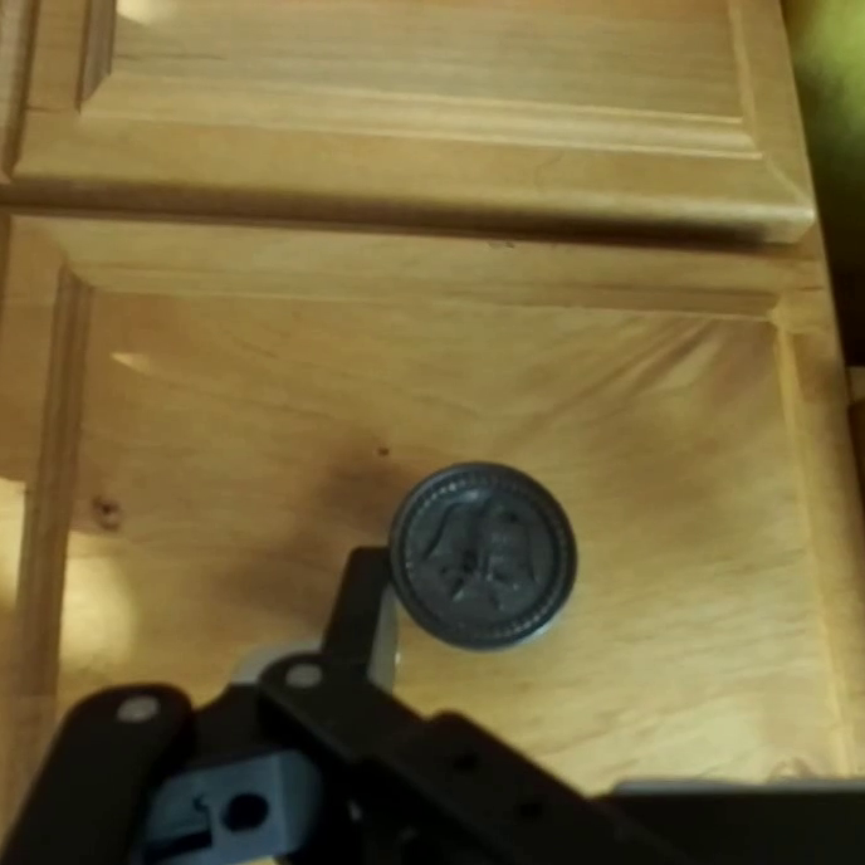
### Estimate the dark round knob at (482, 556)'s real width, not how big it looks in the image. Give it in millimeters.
Approx. 31 mm

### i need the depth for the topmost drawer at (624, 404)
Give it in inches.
Approx. 7.2 in

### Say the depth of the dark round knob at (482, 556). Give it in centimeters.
Approx. 14.9 cm

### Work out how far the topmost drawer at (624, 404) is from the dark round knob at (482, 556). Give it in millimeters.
Approx. 51 mm

